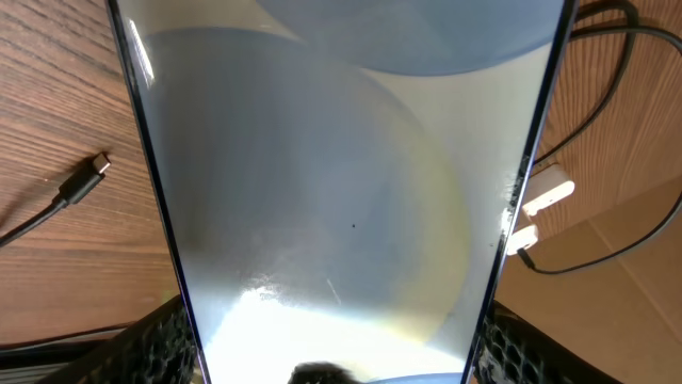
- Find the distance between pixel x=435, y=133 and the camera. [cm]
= 6.8
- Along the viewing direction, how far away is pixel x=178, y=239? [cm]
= 8.2
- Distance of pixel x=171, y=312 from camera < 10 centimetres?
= yes
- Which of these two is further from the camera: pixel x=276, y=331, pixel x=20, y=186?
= pixel x=20, y=186
